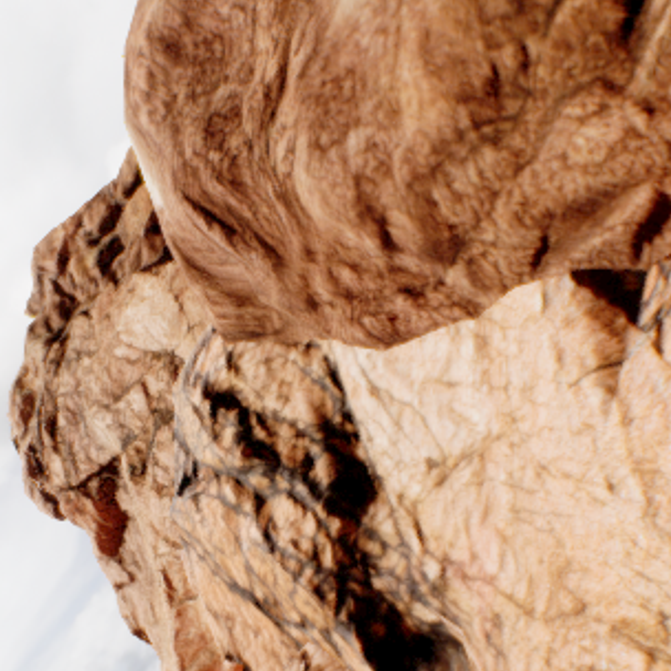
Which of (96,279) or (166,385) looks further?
(96,279)

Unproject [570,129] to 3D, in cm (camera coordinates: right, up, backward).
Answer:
(246, 211, -871)

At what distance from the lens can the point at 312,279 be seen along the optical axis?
12.5 metres

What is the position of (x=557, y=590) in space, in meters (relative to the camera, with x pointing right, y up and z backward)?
(2.80, -3.28, -8.99)

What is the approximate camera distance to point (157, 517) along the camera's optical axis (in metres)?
26.7

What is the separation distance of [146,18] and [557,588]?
36.6 ft

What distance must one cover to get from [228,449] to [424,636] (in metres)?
5.61

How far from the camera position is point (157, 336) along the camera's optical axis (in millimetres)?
29065

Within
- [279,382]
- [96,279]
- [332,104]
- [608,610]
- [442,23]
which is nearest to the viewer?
[608,610]

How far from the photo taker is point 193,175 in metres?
12.9

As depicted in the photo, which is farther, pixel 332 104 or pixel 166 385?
pixel 166 385

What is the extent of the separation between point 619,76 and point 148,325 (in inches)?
938

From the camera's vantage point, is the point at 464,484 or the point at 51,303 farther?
the point at 51,303

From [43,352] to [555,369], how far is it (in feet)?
105

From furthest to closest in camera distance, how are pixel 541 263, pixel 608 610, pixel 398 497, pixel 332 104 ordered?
pixel 398 497, pixel 332 104, pixel 541 263, pixel 608 610

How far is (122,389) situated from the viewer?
2996 centimetres

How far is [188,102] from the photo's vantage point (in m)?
12.9

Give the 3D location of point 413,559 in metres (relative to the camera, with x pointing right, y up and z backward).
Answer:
(1.30, -3.80, -11.67)

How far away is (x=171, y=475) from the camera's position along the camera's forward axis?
26726 mm

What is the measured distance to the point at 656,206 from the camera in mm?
8778

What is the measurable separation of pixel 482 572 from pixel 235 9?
930 cm

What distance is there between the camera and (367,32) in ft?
32.9

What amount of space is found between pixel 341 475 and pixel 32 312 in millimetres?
33717
